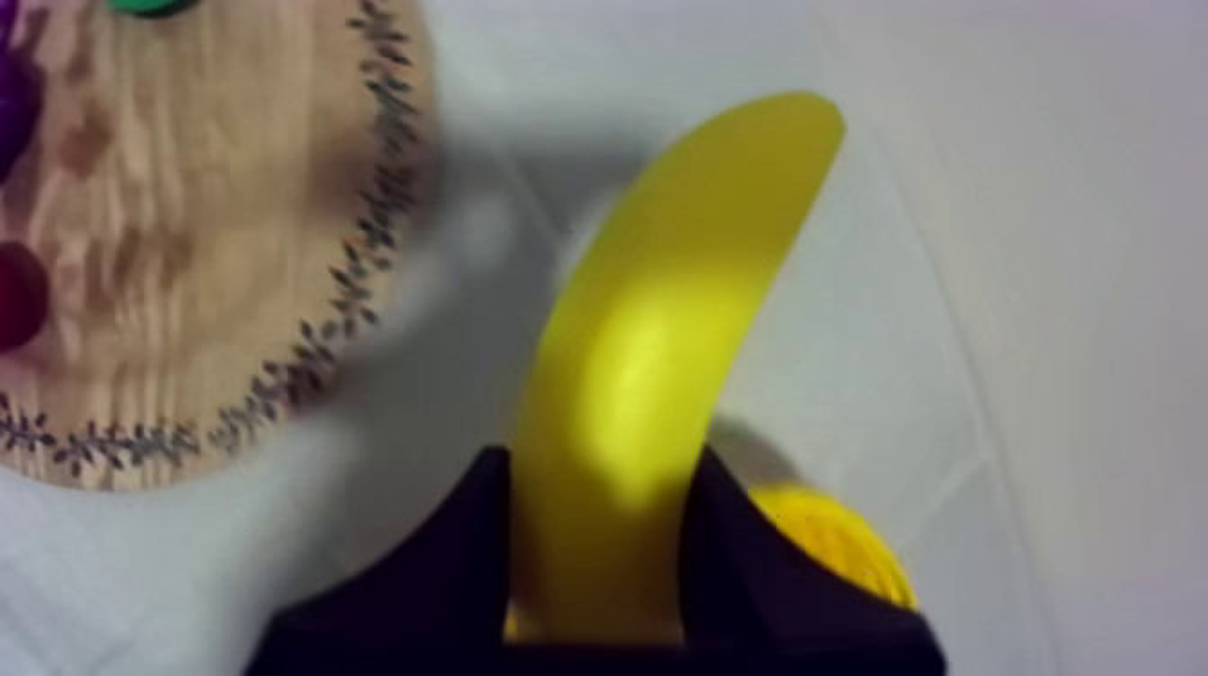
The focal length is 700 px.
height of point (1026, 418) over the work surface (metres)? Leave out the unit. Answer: 0.026
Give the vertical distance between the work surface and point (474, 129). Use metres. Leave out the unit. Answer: 0.000
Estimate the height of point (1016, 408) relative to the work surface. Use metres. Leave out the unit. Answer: 0.021
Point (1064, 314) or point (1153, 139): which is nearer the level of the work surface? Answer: point (1064, 314)
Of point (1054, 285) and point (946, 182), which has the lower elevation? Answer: point (946, 182)
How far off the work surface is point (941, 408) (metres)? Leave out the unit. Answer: 0.000
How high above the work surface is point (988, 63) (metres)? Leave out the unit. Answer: 0.086
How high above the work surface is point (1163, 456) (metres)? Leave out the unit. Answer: 0.120
